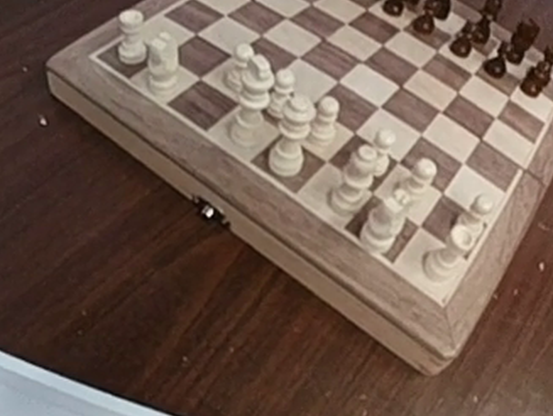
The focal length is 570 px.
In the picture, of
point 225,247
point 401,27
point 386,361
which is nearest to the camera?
point 386,361

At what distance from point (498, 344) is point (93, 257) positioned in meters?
0.22

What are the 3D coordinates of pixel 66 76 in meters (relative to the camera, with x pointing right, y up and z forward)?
(-0.124, 0.079, 0.319)

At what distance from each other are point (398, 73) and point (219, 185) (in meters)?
0.15

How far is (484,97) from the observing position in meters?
0.37

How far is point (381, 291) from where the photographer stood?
0.27 m

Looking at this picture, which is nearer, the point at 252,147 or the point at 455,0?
the point at 252,147

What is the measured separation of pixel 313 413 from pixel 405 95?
0.671ft

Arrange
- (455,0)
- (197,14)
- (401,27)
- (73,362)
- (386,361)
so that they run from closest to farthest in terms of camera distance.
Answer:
1. (73,362)
2. (386,361)
3. (197,14)
4. (401,27)
5. (455,0)

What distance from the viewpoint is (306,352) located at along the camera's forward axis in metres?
0.27

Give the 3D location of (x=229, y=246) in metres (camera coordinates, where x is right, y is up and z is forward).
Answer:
(-0.025, -0.020, 0.299)

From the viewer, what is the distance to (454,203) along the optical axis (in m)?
0.31

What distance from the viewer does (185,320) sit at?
270mm

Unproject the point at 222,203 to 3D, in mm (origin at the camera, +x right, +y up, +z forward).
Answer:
(-28, 2, 294)

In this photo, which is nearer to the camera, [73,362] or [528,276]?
[73,362]

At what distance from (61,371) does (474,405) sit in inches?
8.03

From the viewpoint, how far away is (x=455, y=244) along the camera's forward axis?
0.840ft

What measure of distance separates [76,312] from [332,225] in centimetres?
13.4

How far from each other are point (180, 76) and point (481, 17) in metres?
0.26

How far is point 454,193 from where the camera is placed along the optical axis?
312 millimetres

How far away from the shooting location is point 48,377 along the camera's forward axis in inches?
7.98

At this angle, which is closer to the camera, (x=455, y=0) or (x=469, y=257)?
(x=469, y=257)

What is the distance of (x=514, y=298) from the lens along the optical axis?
0.31 meters
